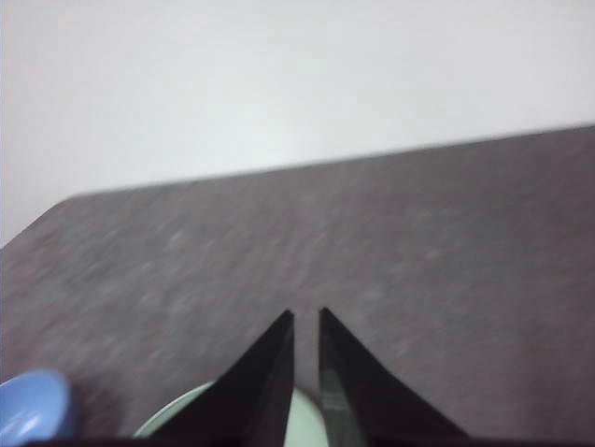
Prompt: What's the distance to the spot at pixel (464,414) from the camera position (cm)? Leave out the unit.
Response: 33.4

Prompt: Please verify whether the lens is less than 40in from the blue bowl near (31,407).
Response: yep

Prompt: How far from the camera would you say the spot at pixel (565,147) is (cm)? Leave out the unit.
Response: 58.5

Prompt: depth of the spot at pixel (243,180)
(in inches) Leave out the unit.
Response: 31.6

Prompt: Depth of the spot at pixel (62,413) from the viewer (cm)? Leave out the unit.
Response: 38.9

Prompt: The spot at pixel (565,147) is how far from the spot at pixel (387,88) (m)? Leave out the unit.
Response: 0.266

